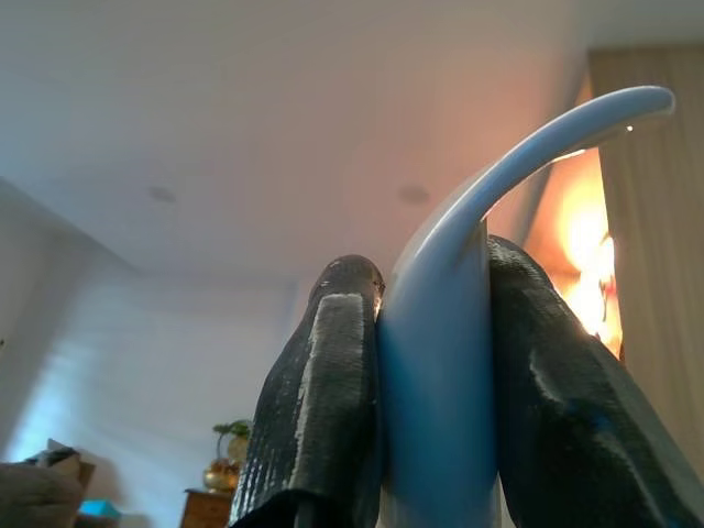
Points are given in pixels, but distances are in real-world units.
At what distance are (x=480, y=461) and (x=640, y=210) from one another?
109.1 cm

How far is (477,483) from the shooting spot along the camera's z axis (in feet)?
0.22

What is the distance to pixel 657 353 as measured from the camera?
876mm

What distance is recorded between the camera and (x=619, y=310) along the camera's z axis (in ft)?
2.96

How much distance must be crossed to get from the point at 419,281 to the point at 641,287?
1021 mm

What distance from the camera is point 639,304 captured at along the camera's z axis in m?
0.90

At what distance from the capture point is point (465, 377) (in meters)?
0.07

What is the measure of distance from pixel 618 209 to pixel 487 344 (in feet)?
3.53

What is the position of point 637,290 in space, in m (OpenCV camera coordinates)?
(0.584, 0.073, 0.907)

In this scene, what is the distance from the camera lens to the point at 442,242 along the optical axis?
71 millimetres

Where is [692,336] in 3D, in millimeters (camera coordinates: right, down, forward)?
(666, 158, 869)

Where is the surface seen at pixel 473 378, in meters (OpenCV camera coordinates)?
(0.018, 0.019, 0.067)

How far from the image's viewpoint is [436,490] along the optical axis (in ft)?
0.23

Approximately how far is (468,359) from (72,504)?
110.3cm

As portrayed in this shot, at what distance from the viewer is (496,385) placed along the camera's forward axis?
0.219 ft

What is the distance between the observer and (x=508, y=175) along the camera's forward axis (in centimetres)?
7.0
